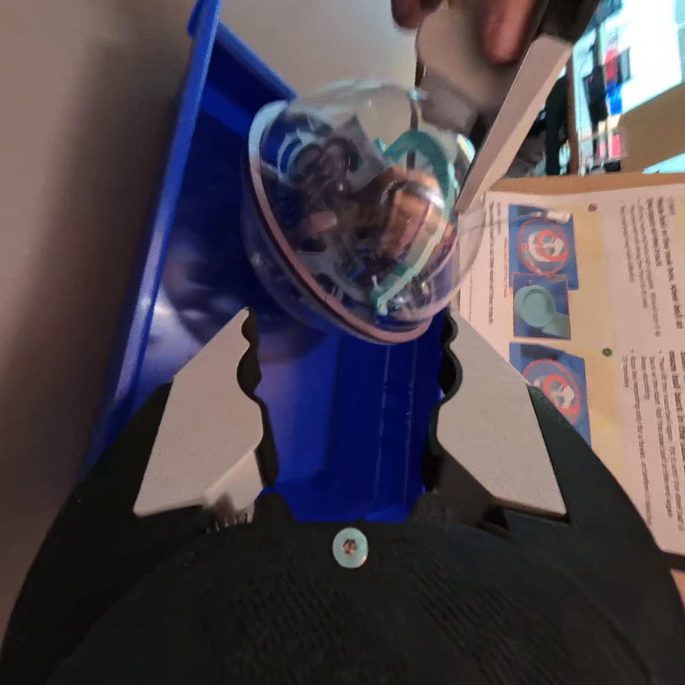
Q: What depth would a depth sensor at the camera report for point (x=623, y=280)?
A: Roughly 243 millimeters.
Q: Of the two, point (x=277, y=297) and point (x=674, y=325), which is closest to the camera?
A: Point (x=277, y=297).
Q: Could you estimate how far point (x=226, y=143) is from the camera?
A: Roughly 223 millimeters.
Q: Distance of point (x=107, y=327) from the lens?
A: Roughly 175 millimeters.
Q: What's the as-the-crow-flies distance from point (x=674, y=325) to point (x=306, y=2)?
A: Roughly 430 millimeters.
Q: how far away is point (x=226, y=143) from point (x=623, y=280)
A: Roughly 330 millimeters.
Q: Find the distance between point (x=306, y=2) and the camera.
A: Roughly 284 millimeters.
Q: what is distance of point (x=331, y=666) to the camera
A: Roughly 40 millimeters.
